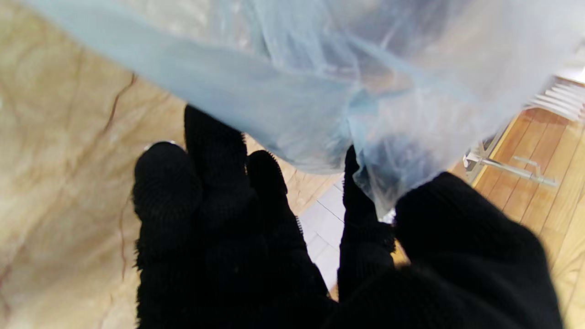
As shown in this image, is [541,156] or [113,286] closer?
[113,286]

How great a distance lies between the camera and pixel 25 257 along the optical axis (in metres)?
0.148

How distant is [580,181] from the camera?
427mm

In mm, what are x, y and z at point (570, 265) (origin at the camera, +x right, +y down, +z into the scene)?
(402, 147, 351)

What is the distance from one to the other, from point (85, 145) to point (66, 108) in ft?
0.076

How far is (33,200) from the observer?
0.134 meters

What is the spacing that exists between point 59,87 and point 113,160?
51 millimetres

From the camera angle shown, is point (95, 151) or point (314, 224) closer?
point (95, 151)

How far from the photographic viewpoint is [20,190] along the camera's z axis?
0.127 metres

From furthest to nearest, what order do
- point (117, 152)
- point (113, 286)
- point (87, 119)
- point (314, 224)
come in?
point (314, 224), point (113, 286), point (117, 152), point (87, 119)

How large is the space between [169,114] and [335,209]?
1.225 ft

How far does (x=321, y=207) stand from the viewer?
479 millimetres

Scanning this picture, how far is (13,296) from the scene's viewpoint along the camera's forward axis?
15.4 cm

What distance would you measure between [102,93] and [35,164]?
49mm

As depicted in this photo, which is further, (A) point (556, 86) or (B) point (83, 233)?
(A) point (556, 86)

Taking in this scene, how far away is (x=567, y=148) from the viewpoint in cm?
47.6

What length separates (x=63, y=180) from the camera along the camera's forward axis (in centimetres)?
14.0

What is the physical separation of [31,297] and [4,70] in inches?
6.09

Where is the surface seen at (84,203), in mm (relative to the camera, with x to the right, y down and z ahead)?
(-131, 25, 156)

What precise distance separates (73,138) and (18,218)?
55 mm

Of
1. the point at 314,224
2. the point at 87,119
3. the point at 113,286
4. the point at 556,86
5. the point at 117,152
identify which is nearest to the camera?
the point at 87,119

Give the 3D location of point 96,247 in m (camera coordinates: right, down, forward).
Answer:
(-0.143, 0.061, 0.181)

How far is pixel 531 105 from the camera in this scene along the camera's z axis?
57.2cm
